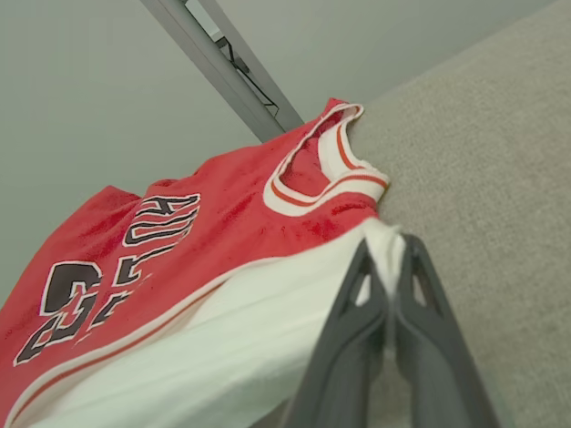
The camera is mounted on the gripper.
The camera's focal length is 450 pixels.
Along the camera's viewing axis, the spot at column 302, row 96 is 65.3 centimetres out.
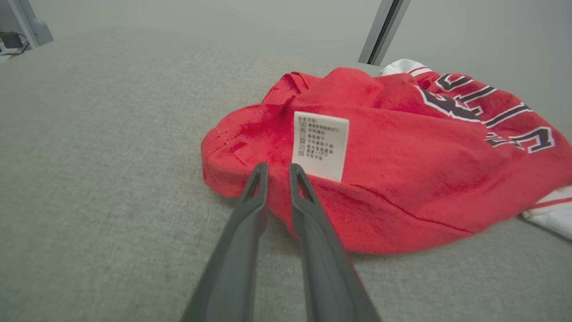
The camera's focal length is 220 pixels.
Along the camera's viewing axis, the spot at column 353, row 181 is 11.9 centimetres out.
